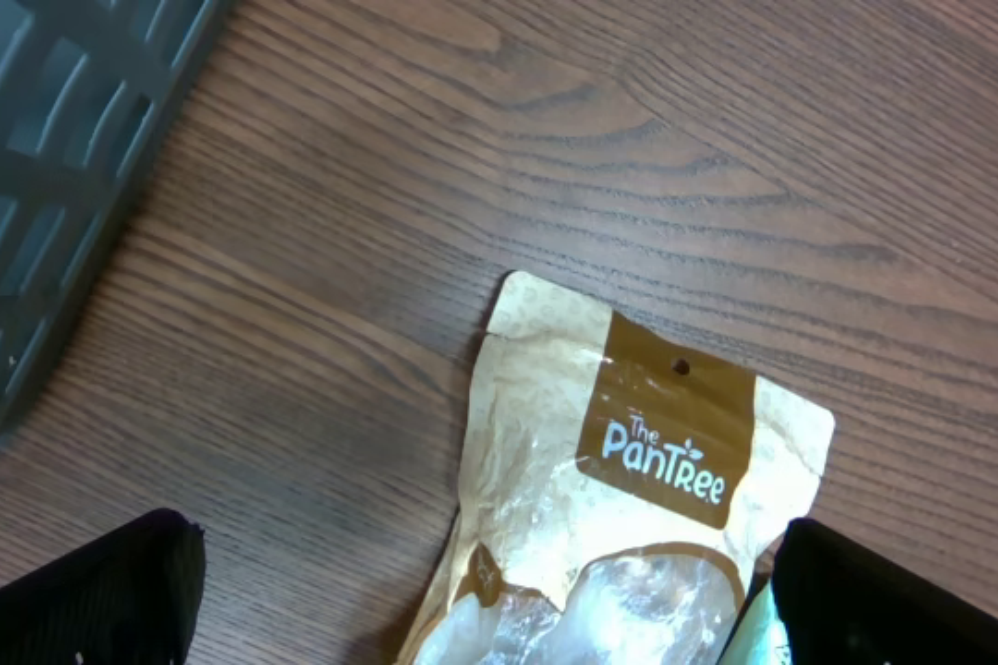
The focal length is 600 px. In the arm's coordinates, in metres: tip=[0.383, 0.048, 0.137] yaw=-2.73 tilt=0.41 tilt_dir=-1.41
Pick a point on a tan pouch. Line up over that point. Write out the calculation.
Tan pouch: at (645, 483)
Going straight down, the gripper lands at: (438, 398)
Offset right in the picture ≈ 0.073 m
Offset up in the picture ≈ -0.026 m
Picture right, in the arm's axes = (cos(yaw), sin(yaw)) = (cos(-2.73), sin(-2.73)) = (-0.916, -0.400)
Picture up, in the arm's axes = (-sin(yaw), cos(yaw)) = (0.400, -0.916)
Move = offset right · picture right + offset up · picture up = 0.073 · (-0.916, -0.400) + (-0.026) · (0.400, -0.916) = (-0.077, -0.005) m
New position = tip + move = (0.383, 0.048) + (-0.077, -0.005) = (0.306, 0.043) m
Distance to move = √((-0.077)² + (-0.005)²) = 0.077 m
Lined up to begin with (within 0.02 m)? 0.077 ≥ 0.02, so no
